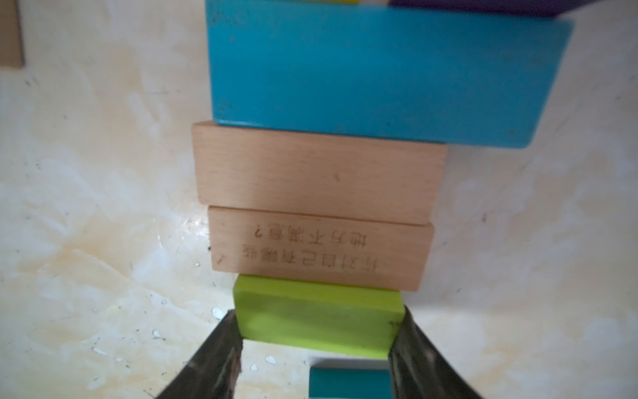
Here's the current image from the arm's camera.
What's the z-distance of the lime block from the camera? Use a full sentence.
The camera's distance to the lime block comes out to 78 millimetres.
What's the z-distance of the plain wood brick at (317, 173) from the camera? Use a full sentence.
The camera's distance to the plain wood brick at (317, 173) comes out to 67 millimetres.
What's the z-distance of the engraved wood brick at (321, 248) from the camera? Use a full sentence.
The camera's distance to the engraved wood brick at (321, 248) comes out to 75 millimetres.
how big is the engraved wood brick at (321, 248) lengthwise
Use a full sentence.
Tip to tip, the engraved wood brick at (321, 248) measures about 74 millimetres.
